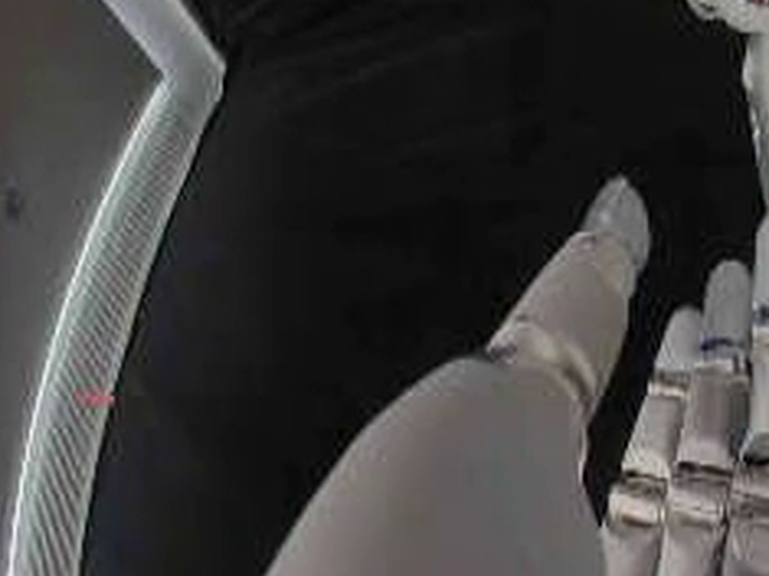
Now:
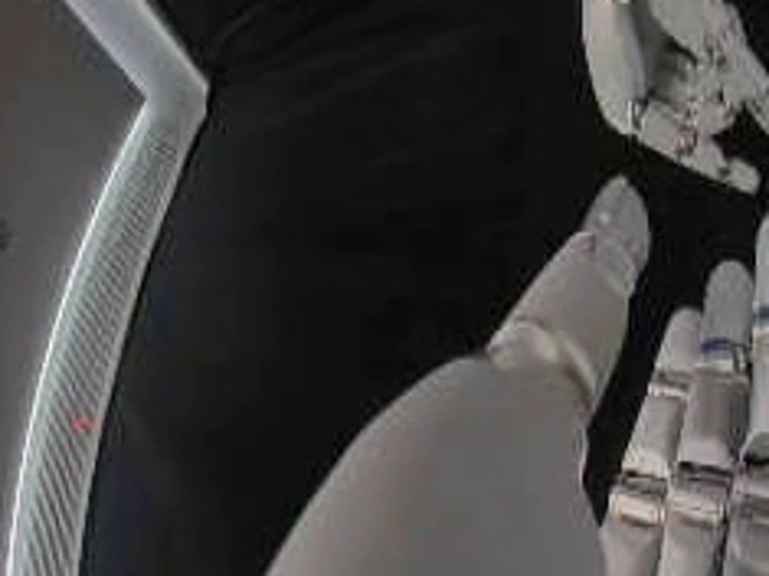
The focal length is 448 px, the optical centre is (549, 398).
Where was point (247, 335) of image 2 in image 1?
[257, 317]
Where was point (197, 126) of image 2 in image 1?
[213, 105]
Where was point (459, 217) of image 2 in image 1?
[472, 213]
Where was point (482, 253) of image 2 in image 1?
[494, 250]
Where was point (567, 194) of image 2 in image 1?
[572, 195]
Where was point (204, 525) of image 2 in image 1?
[210, 502]
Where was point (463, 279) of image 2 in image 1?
[474, 275]
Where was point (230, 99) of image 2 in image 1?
[246, 81]
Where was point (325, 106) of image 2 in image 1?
[341, 93]
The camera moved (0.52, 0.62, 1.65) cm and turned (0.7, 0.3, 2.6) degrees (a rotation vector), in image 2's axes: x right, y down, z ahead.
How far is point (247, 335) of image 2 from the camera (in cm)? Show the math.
Match in image 1: (257, 317)
Lens distortion: too large to triangulate
Estimated depth ≈ 85.7 cm
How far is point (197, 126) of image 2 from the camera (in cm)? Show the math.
Match in image 1: (213, 105)
Lens distortion: too large to triangulate
Estimated depth ≈ 118.9 cm
